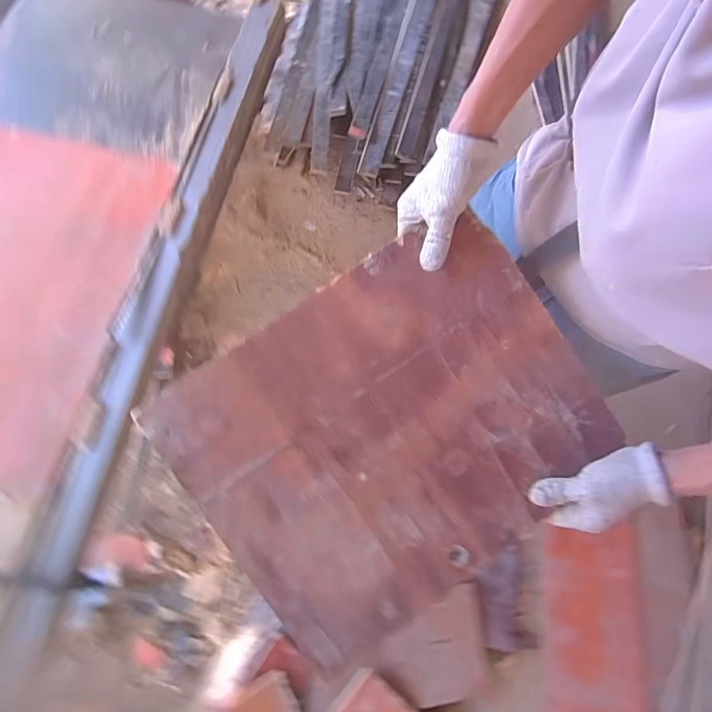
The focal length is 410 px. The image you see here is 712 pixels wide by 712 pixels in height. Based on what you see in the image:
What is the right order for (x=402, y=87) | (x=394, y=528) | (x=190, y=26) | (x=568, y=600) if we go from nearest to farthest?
(x=394, y=528)
(x=190, y=26)
(x=568, y=600)
(x=402, y=87)

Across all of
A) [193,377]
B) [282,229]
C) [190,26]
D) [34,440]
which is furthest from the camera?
[282,229]

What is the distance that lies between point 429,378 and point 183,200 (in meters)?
0.483

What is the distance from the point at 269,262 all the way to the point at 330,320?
45.85 inches

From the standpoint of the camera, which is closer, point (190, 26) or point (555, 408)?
point (555, 408)

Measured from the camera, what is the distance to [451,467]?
0.481 meters

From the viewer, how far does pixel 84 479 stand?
538 millimetres

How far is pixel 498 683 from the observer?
3.886ft

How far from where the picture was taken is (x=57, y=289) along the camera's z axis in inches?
23.98

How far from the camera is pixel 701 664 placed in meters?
1.170

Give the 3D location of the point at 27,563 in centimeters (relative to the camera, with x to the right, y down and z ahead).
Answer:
(-40.0, 25.1, 47.9)

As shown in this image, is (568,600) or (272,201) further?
(272,201)

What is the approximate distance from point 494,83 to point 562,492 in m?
0.438

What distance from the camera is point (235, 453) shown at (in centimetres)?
43.8

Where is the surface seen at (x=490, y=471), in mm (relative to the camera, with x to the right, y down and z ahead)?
(153, 133, 493)

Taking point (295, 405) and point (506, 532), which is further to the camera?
point (506, 532)

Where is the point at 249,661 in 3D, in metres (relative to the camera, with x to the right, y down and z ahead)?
(-0.282, 0.787, 1.072)

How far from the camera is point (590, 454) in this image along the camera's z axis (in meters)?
0.508

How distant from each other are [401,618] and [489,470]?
193mm

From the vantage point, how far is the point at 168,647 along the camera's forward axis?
112.3 cm

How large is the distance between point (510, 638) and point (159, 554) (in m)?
1.022

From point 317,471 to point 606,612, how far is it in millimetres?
1242

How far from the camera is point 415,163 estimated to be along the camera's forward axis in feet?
5.266
